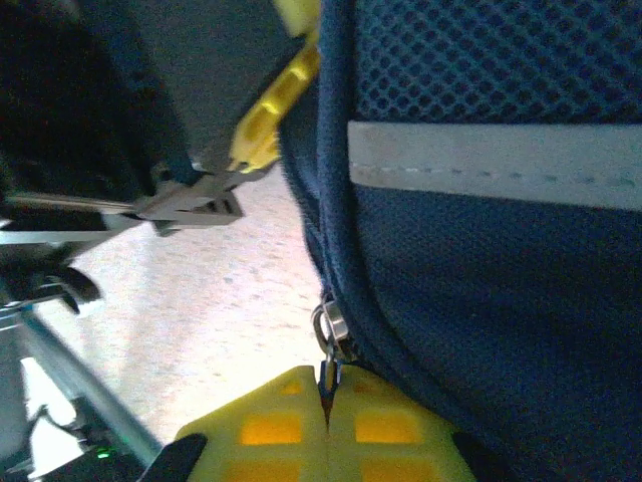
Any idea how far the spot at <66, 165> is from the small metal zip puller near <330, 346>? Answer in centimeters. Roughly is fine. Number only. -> 7
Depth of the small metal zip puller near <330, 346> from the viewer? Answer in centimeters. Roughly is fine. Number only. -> 9
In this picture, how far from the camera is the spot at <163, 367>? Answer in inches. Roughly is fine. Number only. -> 13
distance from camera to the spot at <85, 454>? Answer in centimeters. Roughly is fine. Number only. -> 41
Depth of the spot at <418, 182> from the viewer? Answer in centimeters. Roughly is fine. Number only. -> 6
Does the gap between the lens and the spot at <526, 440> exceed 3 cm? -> yep
